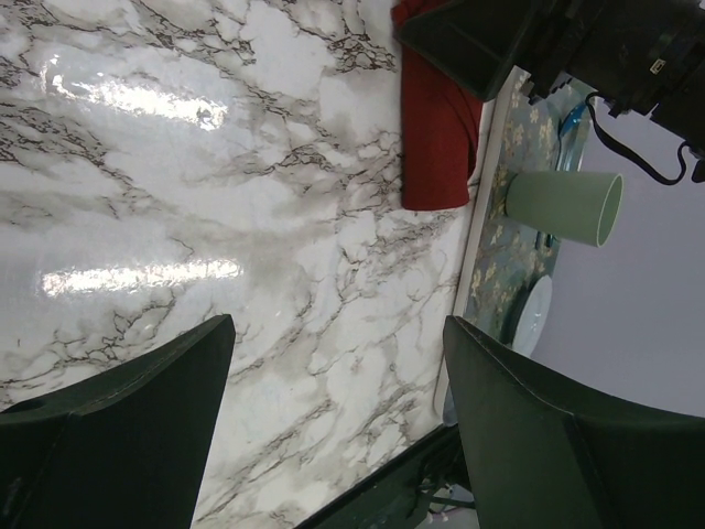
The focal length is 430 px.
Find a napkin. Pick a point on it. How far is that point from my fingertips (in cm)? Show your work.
Where the fingertips would meet: at (336, 324), depth: about 14.9 cm
Napkin: at (438, 132), depth: about 30.9 cm
Forward = object depth - fingertip depth = 30.9 - 14.9 = 16.0 cm
Right of the fingertips: about 6.6 cm
Down from the fingertips: about -11.7 cm
Distance = sqrt(forward^2 + right^2 + down^2) = sqrt(16.0^2 + 6.6^2 + (-11.7)^2) = 20.9 cm
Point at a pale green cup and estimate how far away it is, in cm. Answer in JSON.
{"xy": [564, 206], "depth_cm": 45.2}
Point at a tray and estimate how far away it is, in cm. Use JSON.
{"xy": [501, 254], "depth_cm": 53.9}
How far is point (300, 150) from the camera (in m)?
0.261
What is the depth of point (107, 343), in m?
0.204
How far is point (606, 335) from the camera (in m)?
0.749
